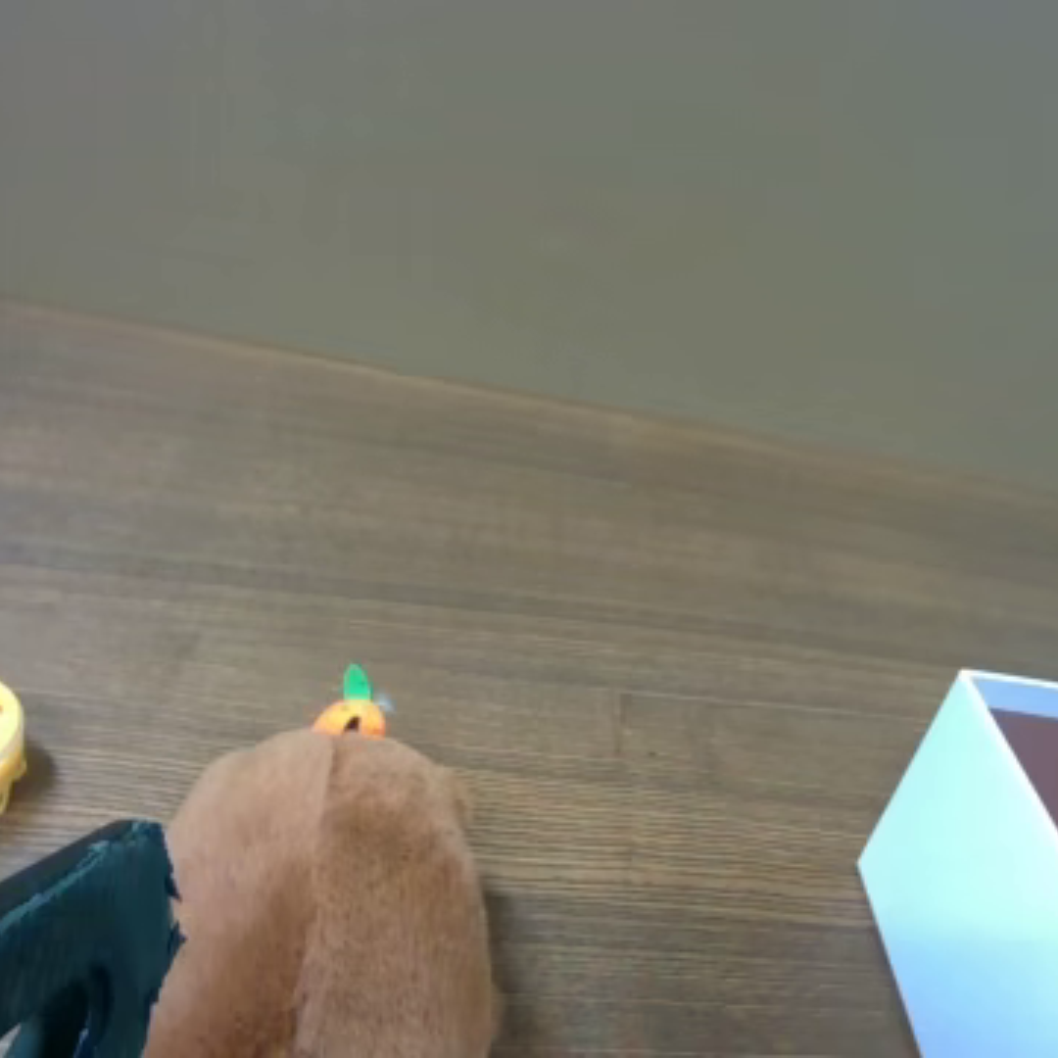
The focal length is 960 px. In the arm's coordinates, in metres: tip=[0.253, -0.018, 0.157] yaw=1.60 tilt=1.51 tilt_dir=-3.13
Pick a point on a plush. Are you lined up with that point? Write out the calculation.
Plush: pixel (333, 968)
Going straight down, the gripper lands: below the picture
Gap right in the picture ≈ -0.035 m
Gap up in the picture ≈ 0.049 m
Picture right, in the arm's axes = (cos(yaw), sin(yaw)) = (cos(1.60), sin(1.60)) = (-0.029, 1.000)
Picture up, in the arm's axes = (-sin(yaw), cos(yaw)) = (-1.000, -0.029)
Move = gap right × picture right + gap up × picture up = -0.035 × (-0.029, 1.000) + 0.049 × (-1.000, -0.029) = (-0.048, -0.036) m
Goal = tip + move = (0.253, -0.018) + (-0.048, -0.036) = (0.205, -0.054) m
Length of the move = √((-0.048)² + (-0.036)²) = 0.060 m
Lined up (within 0.02 m)? 0.060 ≥ 0.02, so no
